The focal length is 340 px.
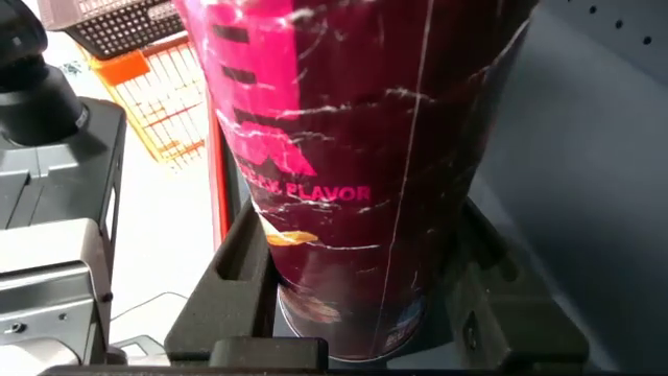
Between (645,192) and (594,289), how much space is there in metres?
0.07

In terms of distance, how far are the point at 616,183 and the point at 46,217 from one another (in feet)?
1.63

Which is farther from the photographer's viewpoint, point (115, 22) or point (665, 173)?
point (115, 22)

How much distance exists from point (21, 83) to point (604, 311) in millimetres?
533

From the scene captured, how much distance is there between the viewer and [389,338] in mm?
109

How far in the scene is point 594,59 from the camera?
256mm

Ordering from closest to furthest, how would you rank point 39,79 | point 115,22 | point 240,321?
point 240,321, point 39,79, point 115,22

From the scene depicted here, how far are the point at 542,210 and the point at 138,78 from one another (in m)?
0.68

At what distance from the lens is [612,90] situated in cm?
23.5

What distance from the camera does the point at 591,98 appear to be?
233 mm

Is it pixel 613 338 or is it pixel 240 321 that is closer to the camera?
pixel 240 321

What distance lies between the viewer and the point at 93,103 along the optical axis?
1.504 feet

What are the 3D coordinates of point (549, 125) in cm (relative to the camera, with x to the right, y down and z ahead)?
(14.3, -4.0, 22.3)

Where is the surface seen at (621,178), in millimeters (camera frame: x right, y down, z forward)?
(167, -5, 195)

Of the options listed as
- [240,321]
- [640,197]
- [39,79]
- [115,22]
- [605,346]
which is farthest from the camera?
[115,22]

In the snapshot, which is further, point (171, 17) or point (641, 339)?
point (171, 17)

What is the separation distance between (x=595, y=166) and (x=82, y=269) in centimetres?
43.4

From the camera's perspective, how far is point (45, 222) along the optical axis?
1.170 ft

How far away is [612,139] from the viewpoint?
211 mm

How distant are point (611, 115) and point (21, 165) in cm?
57.0

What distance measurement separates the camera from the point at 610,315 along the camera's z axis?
15.4 centimetres

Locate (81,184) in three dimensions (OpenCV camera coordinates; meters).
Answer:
(-0.293, -0.003, 0.396)

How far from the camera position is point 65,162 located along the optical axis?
0.41 m
